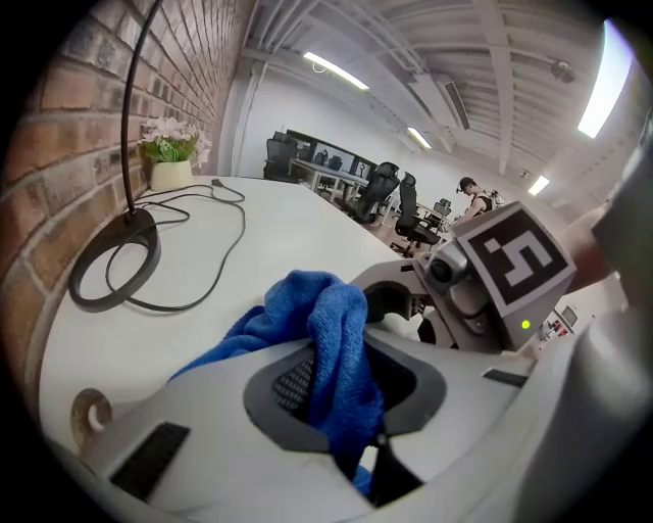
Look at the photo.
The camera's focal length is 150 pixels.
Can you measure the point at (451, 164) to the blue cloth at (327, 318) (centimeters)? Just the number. 539.7
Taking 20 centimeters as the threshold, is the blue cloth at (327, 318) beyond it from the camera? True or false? false
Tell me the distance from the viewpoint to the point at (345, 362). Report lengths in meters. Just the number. 0.074
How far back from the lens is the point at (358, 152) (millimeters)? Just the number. 3814
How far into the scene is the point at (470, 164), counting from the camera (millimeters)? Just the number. 3106
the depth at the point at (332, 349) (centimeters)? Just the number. 7.7
